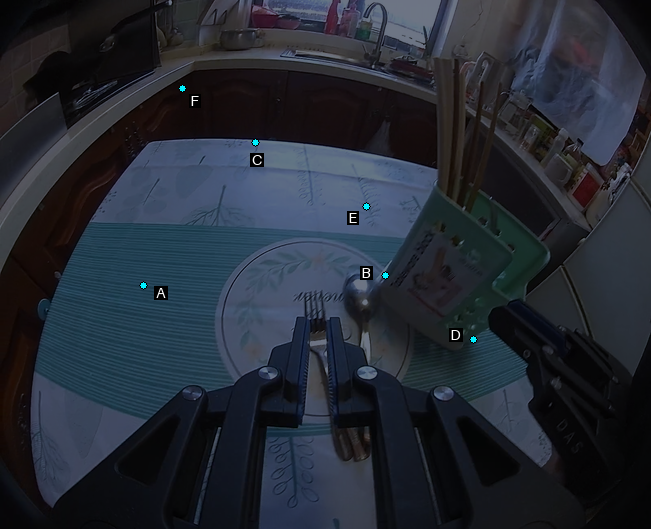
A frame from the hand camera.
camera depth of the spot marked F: 60.1cm.
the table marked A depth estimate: 21.5cm.
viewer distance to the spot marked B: 25.2cm.
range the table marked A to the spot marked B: 25.7cm.
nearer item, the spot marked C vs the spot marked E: The spot marked E.
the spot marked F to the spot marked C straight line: 51.2cm.
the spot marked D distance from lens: 24.6cm.
